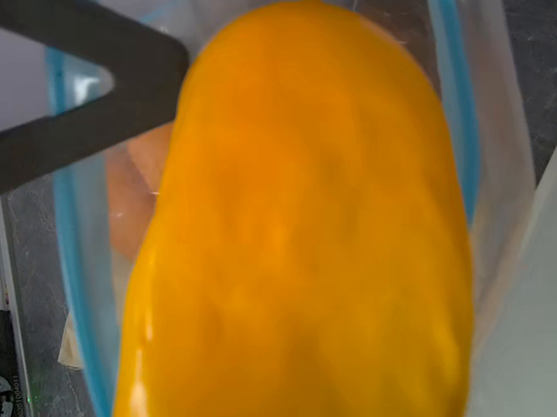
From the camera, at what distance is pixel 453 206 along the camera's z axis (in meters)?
0.066

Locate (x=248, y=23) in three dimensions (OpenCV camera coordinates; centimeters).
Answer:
(-0.5, -3.0, 7.0)

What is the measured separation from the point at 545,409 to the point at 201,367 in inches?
11.87

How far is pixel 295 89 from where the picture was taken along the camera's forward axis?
6.6 centimetres

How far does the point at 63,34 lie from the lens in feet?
0.252

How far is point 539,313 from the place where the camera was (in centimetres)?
29.9

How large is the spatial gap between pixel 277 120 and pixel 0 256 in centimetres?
58.0

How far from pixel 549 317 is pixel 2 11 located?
1.095ft

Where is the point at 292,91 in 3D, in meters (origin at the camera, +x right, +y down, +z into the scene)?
(0.002, -0.017, 0.066)

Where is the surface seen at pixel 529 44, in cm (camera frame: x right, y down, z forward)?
(20.8, -12.8, 35.6)

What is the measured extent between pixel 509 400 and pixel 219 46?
1.002ft

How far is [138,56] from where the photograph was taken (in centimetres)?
8.2

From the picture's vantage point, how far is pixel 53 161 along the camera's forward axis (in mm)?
89

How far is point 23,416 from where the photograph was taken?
1.452 feet

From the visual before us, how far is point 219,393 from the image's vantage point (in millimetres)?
57

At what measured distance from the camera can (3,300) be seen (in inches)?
19.72
